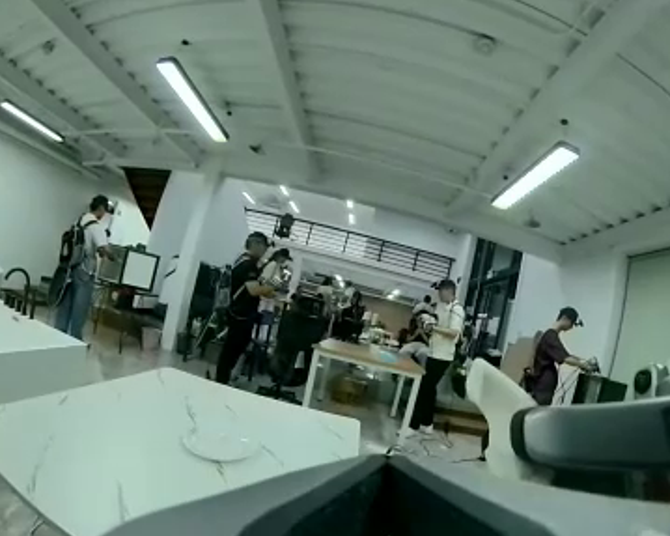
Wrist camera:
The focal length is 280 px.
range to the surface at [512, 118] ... 1.92 m
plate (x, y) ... [223, 447]
